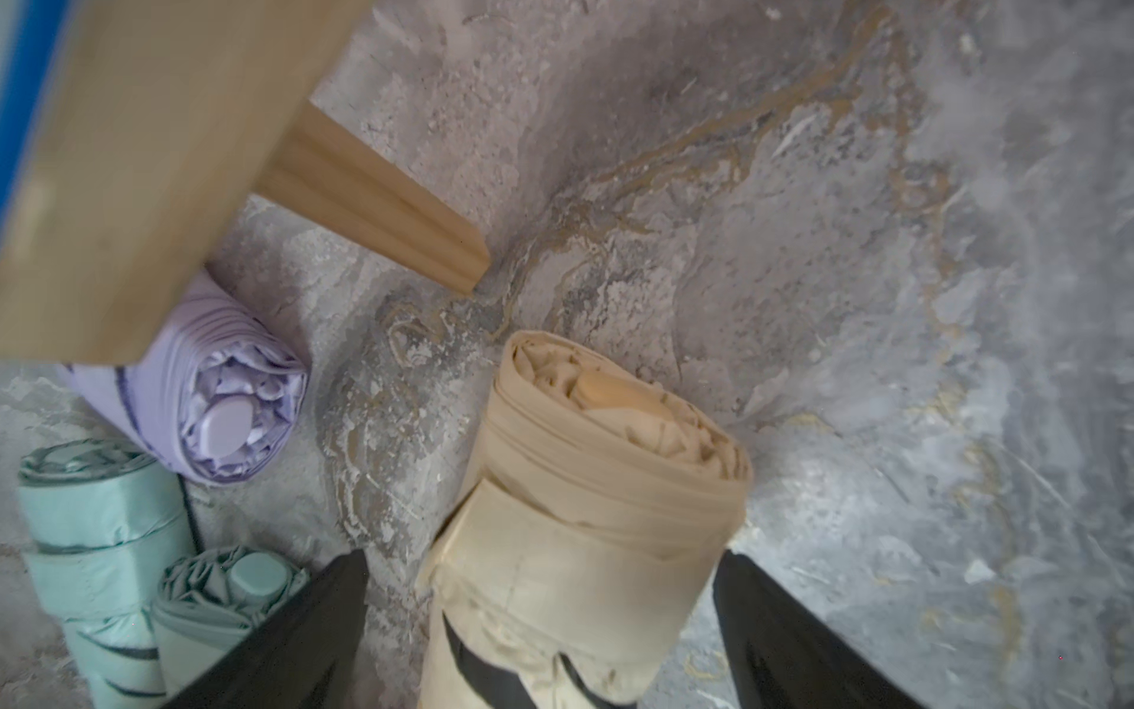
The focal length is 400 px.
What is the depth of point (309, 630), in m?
0.072
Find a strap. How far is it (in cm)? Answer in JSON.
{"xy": [88, 584], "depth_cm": 17.0}
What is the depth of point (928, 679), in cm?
10.6
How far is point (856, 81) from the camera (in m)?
0.087
